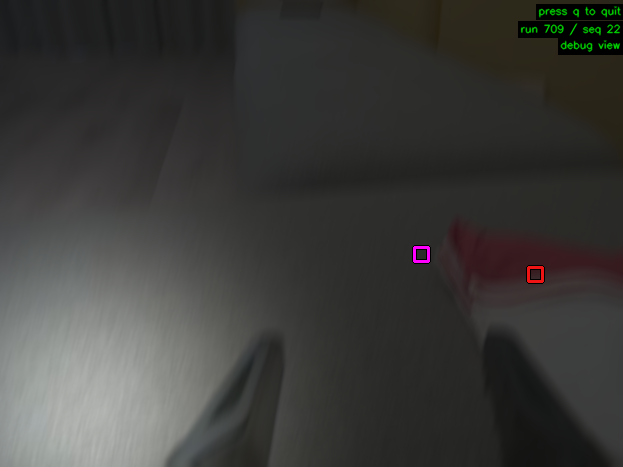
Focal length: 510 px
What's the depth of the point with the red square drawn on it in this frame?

I'd say 27.6 centimetres.

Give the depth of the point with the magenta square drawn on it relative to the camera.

About 34.2 centimetres.

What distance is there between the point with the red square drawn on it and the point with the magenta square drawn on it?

Roughly 8.5 centimetres in a straight line.

